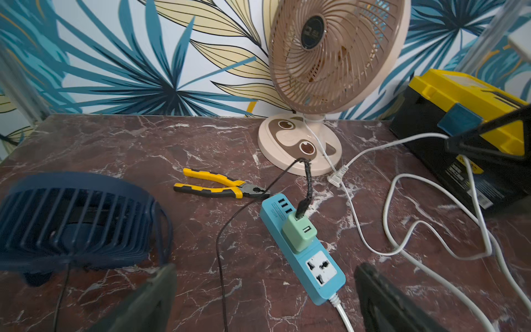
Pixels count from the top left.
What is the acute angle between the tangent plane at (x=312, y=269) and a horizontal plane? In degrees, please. 1°
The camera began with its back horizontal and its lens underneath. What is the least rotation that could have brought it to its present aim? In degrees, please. 45°
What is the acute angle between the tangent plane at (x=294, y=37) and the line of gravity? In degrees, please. 1°
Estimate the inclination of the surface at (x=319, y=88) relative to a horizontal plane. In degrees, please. 63°
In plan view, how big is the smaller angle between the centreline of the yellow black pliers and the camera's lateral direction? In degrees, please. 6°
